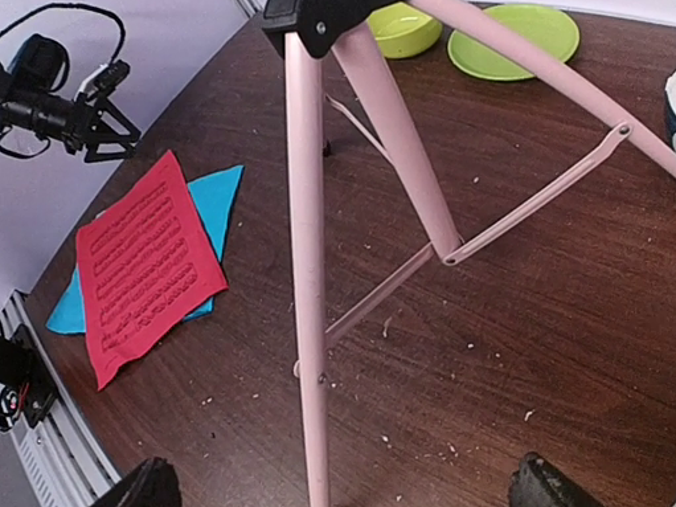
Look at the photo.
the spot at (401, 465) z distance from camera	28.8 centimetres
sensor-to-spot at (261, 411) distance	35.5 centimetres
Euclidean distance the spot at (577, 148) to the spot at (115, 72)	57.2 centimetres
